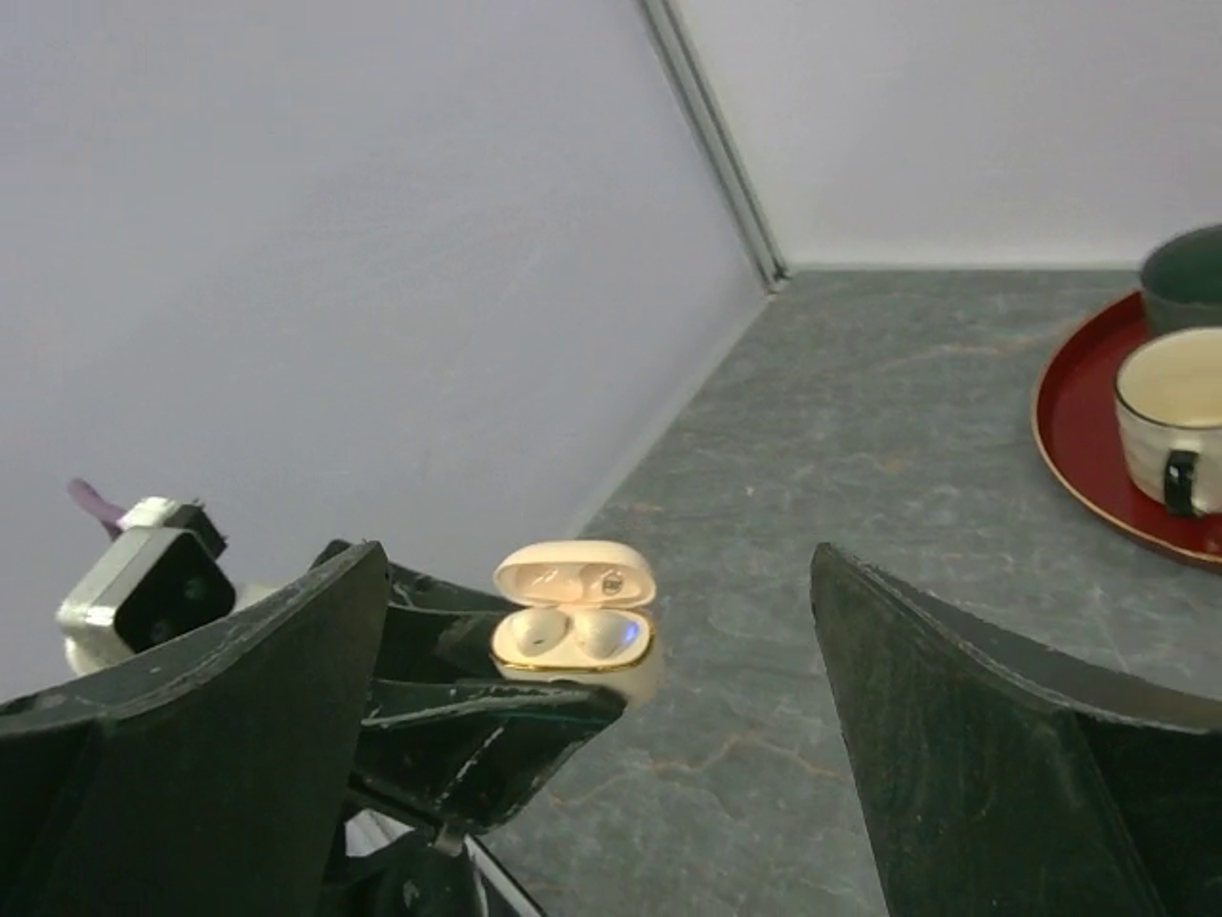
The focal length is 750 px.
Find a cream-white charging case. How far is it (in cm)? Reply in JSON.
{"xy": [583, 629], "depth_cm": 22.8}
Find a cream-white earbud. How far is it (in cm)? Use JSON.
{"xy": [537, 629], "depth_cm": 23.0}
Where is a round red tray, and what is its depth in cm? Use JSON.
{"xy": [1075, 428], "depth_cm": 56.3}
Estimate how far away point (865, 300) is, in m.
0.81
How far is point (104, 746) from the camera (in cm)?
6.5
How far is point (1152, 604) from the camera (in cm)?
45.4
